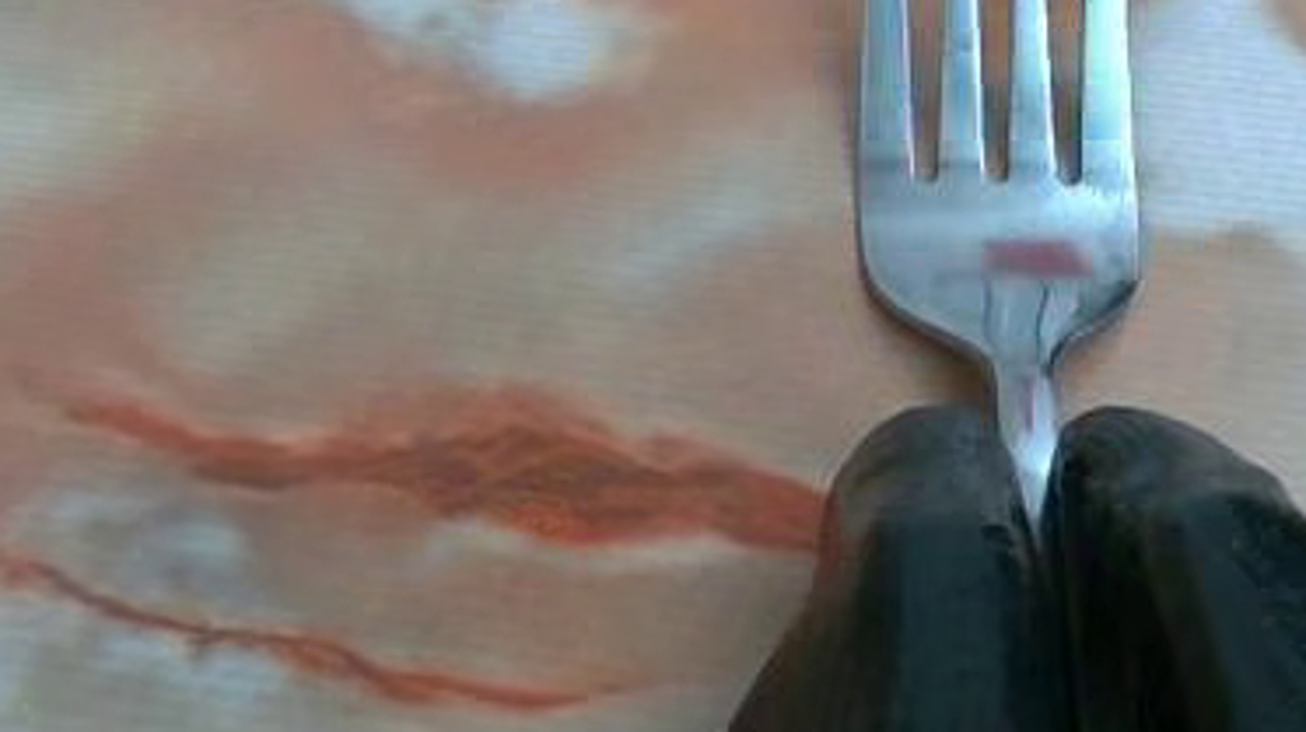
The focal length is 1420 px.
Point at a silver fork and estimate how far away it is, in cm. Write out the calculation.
Location: (996, 218)
Endpoints: (856, 165), (1132, 150)
Size in pixels = sqrt((1132 - 856)^2 + (165 - 150)^2) = 276 px
Real size: about 2.5 cm
Depth = focal length * real size / size in pixels = 1420 * 2.5 / 276 = 12.9 cm
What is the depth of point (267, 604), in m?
0.10
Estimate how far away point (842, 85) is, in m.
0.13
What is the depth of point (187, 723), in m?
0.10
